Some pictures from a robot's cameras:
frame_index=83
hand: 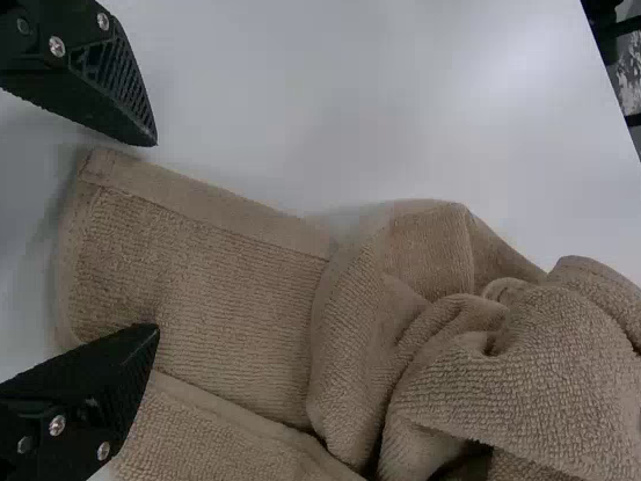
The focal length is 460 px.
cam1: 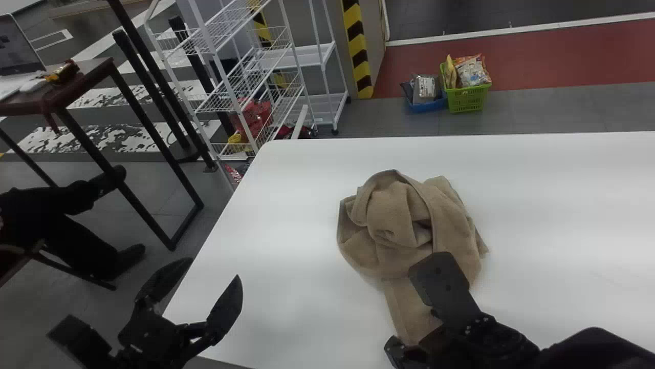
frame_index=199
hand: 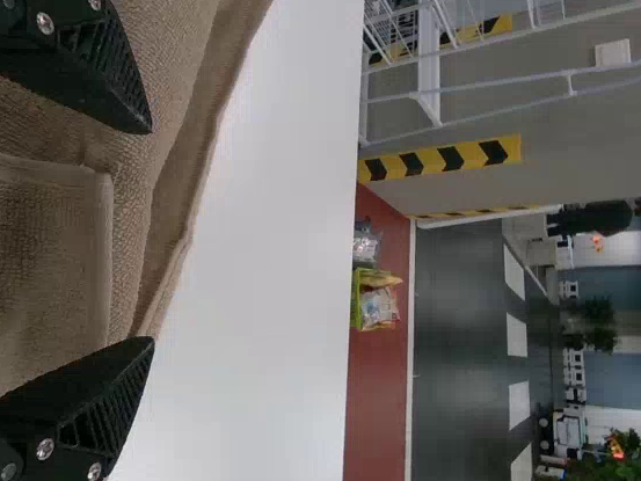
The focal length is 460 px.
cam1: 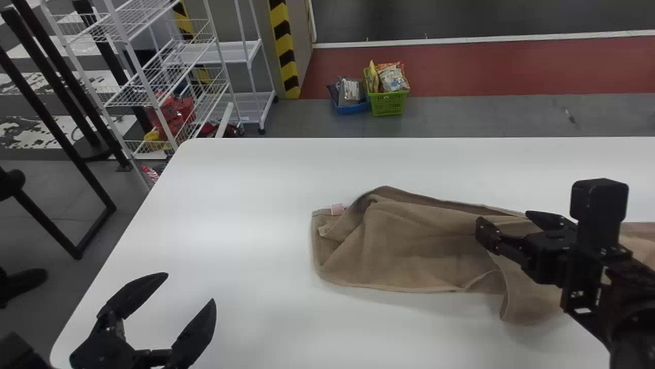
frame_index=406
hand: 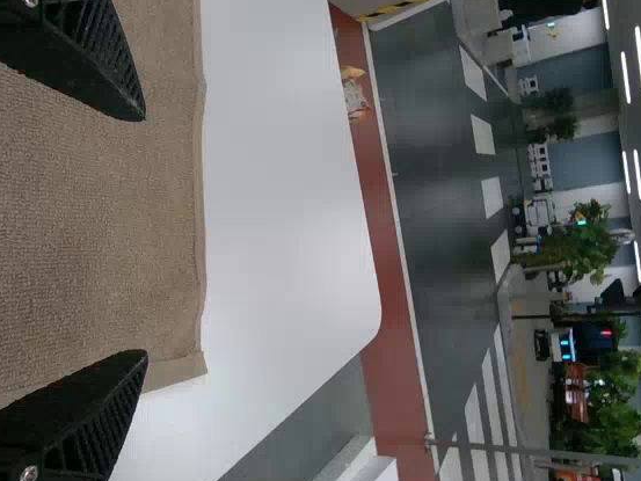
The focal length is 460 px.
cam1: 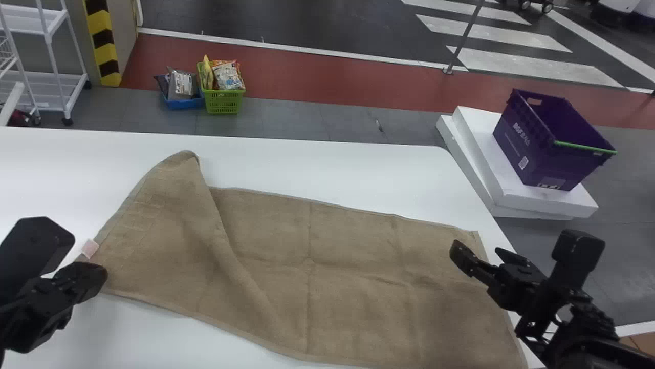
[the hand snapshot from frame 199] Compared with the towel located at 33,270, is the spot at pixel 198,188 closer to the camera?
No
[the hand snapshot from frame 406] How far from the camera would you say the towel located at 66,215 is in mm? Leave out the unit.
232
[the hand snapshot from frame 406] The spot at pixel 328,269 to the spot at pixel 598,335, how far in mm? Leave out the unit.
11663
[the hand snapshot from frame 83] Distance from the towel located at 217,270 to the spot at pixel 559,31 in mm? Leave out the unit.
406
